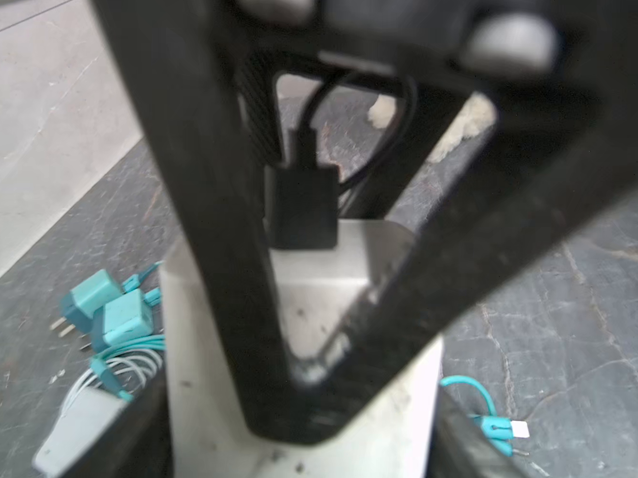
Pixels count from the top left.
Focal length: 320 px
Question: For a straight-on approach to the white power strip, what lateral and vertical repositioning does the gripper need first? (Unit: centimeters)
Answer: 13.6 to the left, then 14.2 down

Question: How far forward must the end effector still travel before its fingertips come level with the white power strip? (Unit: centimeters)
Answer: 8.1

